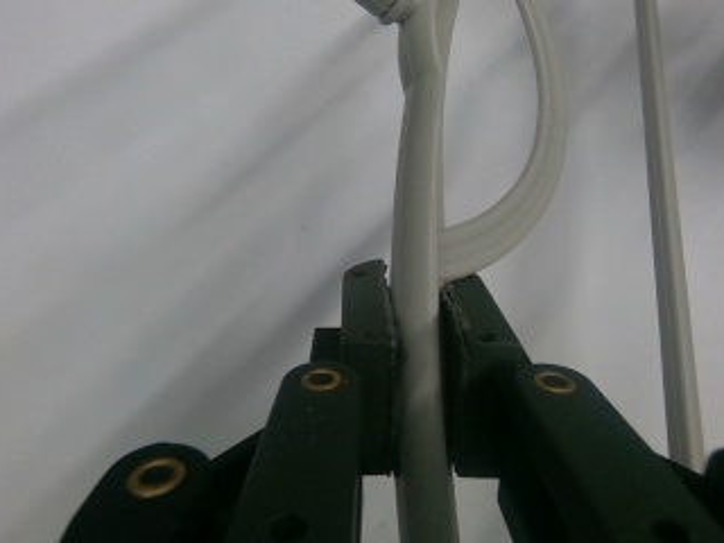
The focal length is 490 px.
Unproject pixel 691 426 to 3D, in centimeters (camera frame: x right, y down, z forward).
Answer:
(12.0, 5.7, 17.8)

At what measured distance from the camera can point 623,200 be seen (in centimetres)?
21.7

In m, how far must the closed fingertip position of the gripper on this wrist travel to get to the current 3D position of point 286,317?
0.075

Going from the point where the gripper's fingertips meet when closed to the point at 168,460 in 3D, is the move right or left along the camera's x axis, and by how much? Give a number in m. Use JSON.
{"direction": "left", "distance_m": 0.034}

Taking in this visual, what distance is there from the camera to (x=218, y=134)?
207 millimetres

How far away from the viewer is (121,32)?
0.224 meters

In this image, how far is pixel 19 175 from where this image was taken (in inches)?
7.44

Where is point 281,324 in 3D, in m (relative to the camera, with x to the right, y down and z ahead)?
(-0.029, 0.019, 0.176)

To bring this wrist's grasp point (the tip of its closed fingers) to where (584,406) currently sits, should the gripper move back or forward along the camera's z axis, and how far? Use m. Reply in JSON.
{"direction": "back", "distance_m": 0.048}

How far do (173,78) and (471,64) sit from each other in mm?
141

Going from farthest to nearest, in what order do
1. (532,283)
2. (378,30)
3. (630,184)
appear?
(378,30), (630,184), (532,283)

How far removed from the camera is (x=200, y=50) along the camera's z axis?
22.5 centimetres

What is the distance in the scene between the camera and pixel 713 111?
0.246 m

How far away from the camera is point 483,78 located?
0.238m

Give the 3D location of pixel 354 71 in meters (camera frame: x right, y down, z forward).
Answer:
(-0.004, -0.094, 0.230)

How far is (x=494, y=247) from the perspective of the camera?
0.109 metres

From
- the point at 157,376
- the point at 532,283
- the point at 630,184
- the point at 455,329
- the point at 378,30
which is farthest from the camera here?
the point at 378,30

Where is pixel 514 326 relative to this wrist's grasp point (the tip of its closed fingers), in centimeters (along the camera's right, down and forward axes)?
(4.8, 1.3, 7.2)

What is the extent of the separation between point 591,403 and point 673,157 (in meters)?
0.213

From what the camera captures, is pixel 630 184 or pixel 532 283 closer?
pixel 532 283

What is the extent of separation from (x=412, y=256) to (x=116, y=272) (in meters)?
0.128

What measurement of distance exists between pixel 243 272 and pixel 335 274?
0.113 feet

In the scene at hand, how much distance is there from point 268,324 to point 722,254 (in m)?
0.195

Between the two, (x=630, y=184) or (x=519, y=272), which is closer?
(x=519, y=272)

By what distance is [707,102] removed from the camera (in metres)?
0.248

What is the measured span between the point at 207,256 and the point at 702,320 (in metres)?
0.197

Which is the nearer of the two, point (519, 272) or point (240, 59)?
point (519, 272)
